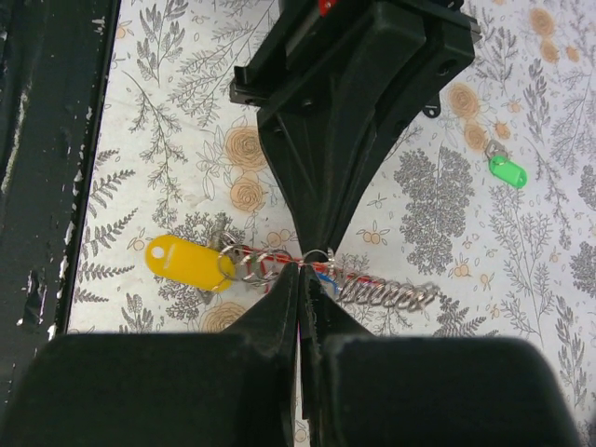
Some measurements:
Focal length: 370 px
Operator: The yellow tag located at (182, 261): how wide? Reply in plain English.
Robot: The width of the yellow tag located at (182, 261) is 21mm.
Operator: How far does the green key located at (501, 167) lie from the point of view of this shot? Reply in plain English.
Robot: In camera coordinates, the green key located at (501, 167) has a depth of 373mm.
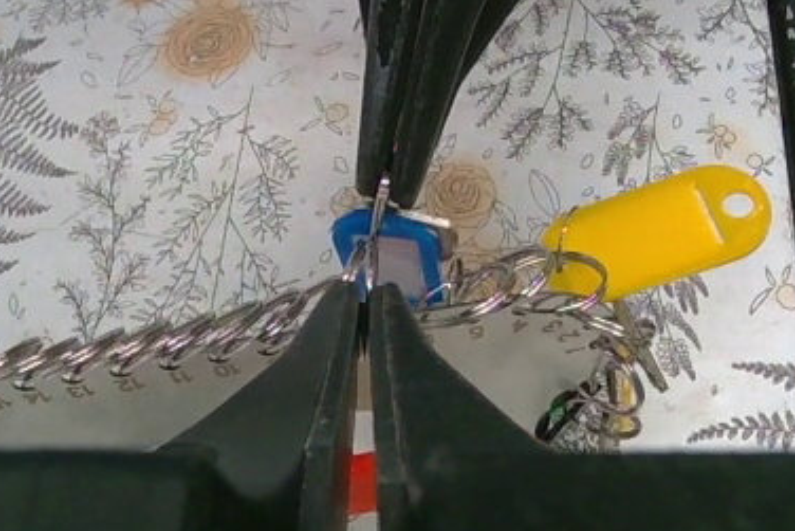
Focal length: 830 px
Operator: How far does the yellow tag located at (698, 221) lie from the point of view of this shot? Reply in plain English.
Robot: In camera coordinates, the yellow tag located at (698, 221) has a depth of 166mm.
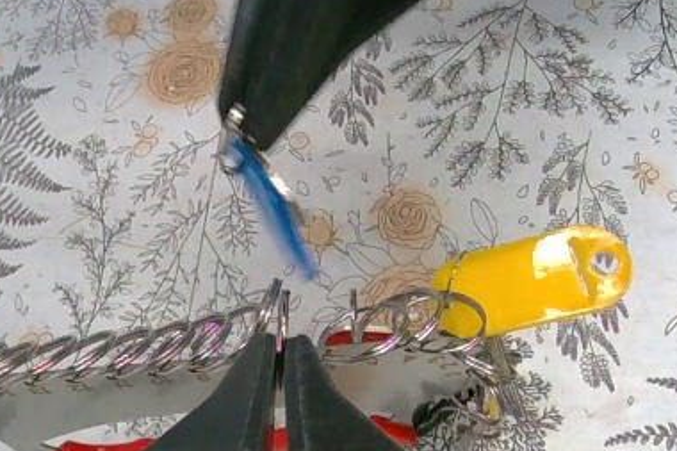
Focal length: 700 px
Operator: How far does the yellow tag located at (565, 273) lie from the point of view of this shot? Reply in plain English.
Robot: In camera coordinates, the yellow tag located at (565, 273) has a depth of 166mm.
